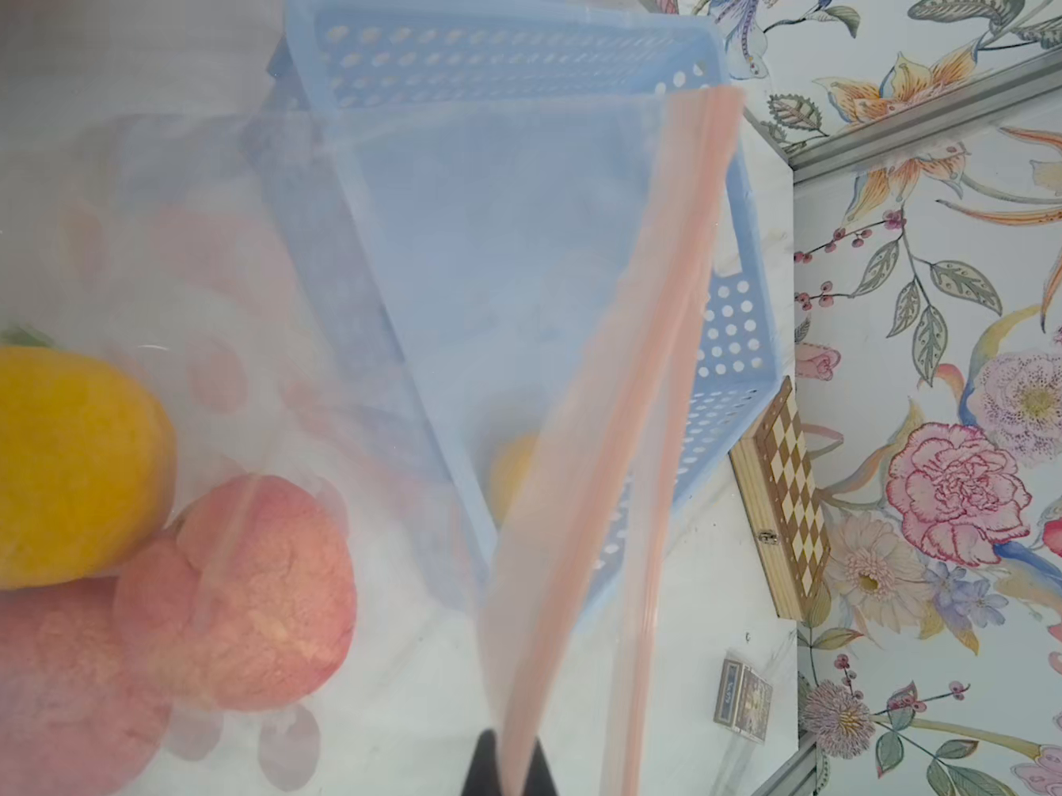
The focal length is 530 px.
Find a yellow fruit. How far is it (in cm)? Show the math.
Pixel: (26, 440)
Edges: (18, 347), (39, 585)
Span in pixels = sqrt((39 - 18)^2 + (585 - 347)^2) = 239 px
Physical span ≈ 6.0 cm
Depth = focal length * physical span / span in pixels = 530 * 6.0 / 239 = 13.3 cm
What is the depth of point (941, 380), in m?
0.639
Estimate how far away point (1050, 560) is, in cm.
57.1
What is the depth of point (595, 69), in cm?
34.1
